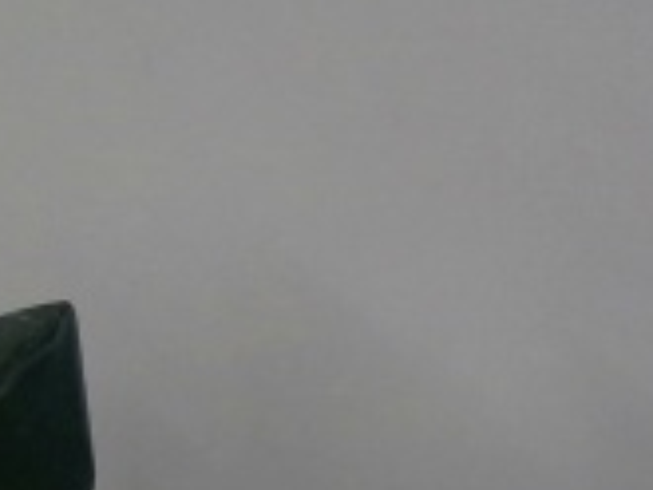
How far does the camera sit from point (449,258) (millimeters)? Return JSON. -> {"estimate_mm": 165}
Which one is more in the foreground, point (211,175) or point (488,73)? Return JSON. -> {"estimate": "point (211,175)"}
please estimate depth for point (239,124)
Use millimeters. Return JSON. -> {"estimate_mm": 181}
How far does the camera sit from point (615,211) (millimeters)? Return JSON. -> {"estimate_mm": 180}
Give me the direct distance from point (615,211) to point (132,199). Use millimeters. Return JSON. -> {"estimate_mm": 99}
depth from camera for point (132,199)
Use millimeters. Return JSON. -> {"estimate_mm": 164}
